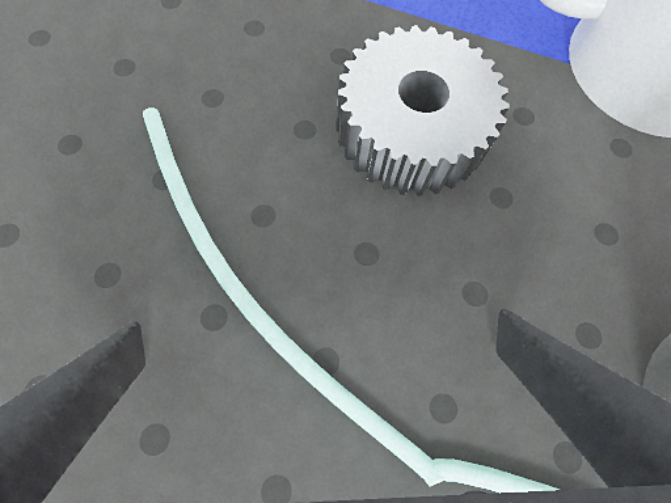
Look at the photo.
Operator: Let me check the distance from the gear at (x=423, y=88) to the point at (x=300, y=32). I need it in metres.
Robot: Roughly 0.061 metres
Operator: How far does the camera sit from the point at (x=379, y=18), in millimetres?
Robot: Roughly 183 millimetres
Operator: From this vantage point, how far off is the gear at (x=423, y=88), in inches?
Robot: Roughly 6.2 inches
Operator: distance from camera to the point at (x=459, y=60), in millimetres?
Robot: Roughly 151 millimetres
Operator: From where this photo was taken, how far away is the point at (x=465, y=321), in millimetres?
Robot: Roughly 140 millimetres
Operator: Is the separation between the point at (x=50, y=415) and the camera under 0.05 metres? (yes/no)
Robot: No
